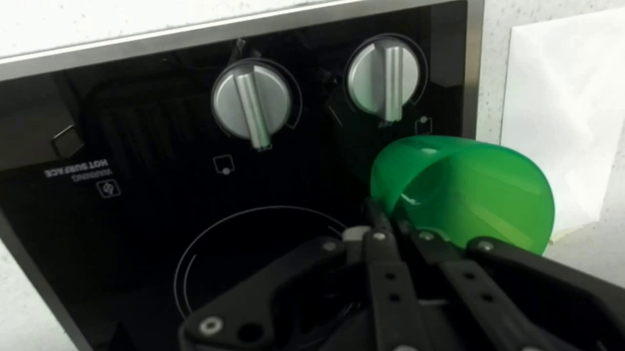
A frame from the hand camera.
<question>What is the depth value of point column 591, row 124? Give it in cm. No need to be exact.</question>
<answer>That's 24 cm.</answer>
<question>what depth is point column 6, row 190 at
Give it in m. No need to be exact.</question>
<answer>Estimated at 0.20 m.</answer>
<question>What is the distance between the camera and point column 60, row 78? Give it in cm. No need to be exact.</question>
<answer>18 cm, roughly.</answer>
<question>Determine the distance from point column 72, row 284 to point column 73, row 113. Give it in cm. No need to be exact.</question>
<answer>~12 cm</answer>
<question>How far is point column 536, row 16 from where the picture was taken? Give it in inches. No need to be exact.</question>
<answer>8 in or so.</answer>
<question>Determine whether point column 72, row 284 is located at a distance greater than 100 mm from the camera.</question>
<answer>yes</answer>
